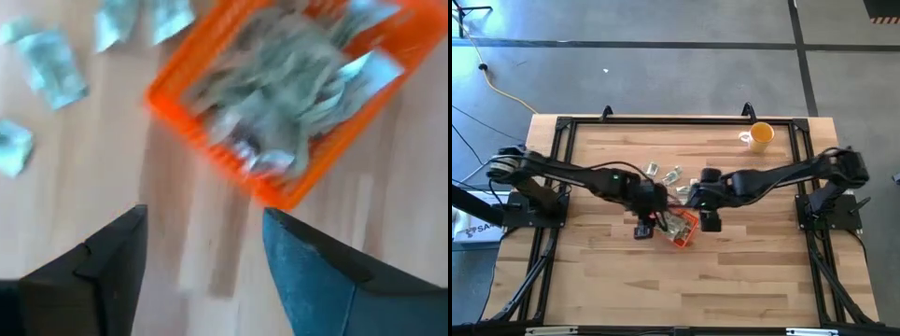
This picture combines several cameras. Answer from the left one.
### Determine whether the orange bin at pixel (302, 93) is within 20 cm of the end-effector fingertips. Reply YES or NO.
YES

